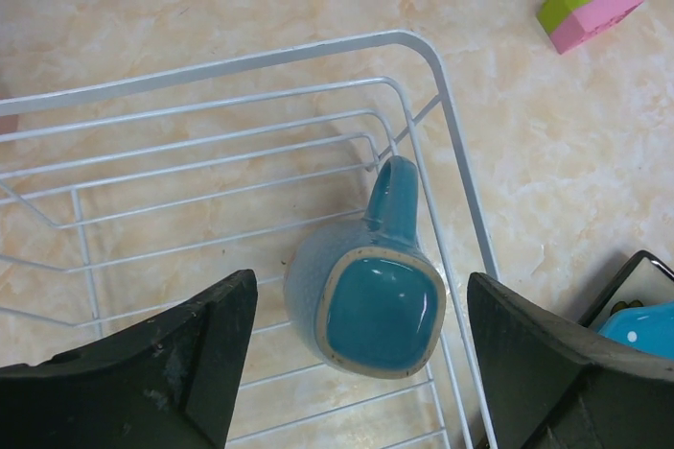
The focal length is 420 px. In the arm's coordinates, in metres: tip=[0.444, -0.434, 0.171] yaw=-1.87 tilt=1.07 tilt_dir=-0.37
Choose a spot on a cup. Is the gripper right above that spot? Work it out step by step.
Cup: at (367, 297)
Going straight down, the gripper lands at: (356, 285)
Error right in the picture ≈ 0.004 m
Error up in the picture ≈ -0.004 m
Picture right, in the arm's axes = (cos(yaw), sin(yaw)) = (cos(-1.87), sin(-1.87)) = (-0.295, -0.956)
Picture up, in the arm's axes = (-sin(yaw), cos(yaw)) = (0.956, -0.295)
Move = error right × picture right + error up × picture up = 0.004 × (-0.295, -0.956) + (-0.004) × (0.956, -0.295) = (-0.005, -0.003) m
New position = tip + move = (0.444, -0.434) + (-0.005, -0.003) = (0.439, -0.437) m
Distance to move = √((-0.005)² + (-0.003)²) = 0.006 m
Lined up (within 0.02 m)? 0.006 < 0.02, so yes
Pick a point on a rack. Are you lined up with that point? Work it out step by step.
Rack: at (233, 62)
Going straight down, the gripper lands at: (356, 285)
Error right in the picture ≈ -0.056 m
Error up in the picture ≈ 0.104 m
Picture right, in the arm's axes = (cos(yaw), sin(yaw)) = (cos(-1.87), sin(-1.87)) = (-0.295, -0.956)
Picture up, in the arm's axes = (-sin(yaw), cos(yaw)) = (0.956, -0.295)
Move = error right × picture right + error up × picture up = -0.056 × (-0.295, -0.956) + 0.104 × (0.956, -0.295) = (0.116, 0.023) m
New position = tip + move = (0.444, -0.434) + (0.116, 0.023) = (0.560, -0.411) m
Distance to move = √(0.116² + 0.023²) = 0.118 m
Lined up (within 0.02 m)? 0.118 ≥ 0.02, so no
